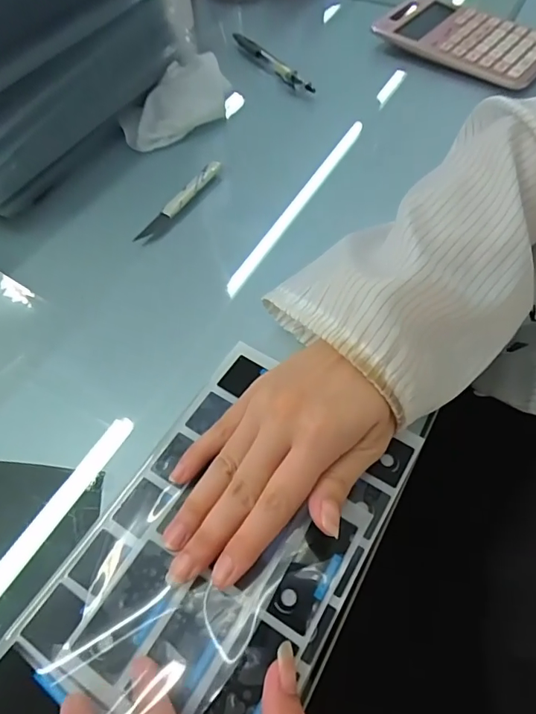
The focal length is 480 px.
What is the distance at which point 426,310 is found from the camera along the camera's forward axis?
0.262m

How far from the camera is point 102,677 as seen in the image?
225mm

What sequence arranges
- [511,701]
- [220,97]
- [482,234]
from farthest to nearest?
1. [220,97]
2. [511,701]
3. [482,234]

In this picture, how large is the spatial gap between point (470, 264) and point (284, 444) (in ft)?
0.488

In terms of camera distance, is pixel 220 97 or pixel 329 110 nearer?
pixel 220 97

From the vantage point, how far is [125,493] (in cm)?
27.2

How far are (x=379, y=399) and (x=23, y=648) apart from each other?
0.213 meters

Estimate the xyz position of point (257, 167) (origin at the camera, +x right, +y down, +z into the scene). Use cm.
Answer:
(-2.4, -42.6, 107.6)

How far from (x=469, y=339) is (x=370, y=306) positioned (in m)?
0.070

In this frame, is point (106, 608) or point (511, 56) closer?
point (106, 608)

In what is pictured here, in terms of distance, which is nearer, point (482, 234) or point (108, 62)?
point (482, 234)

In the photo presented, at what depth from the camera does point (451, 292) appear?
0.266 meters

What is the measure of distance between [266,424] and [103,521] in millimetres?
106

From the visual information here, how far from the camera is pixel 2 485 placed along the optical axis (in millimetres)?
281

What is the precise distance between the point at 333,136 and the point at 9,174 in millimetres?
799

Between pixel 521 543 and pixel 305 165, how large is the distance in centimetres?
90.4

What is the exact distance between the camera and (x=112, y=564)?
0.823ft

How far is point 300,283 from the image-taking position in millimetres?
311

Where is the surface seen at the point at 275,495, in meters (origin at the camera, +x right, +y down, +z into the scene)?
(0.004, 0.067, 0.231)

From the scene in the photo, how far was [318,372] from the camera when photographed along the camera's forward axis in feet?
0.854

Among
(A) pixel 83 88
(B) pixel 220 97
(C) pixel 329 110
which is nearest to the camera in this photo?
(A) pixel 83 88

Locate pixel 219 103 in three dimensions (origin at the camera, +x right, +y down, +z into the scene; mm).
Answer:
(-48, -249, 470)

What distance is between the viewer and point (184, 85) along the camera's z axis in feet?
1.548
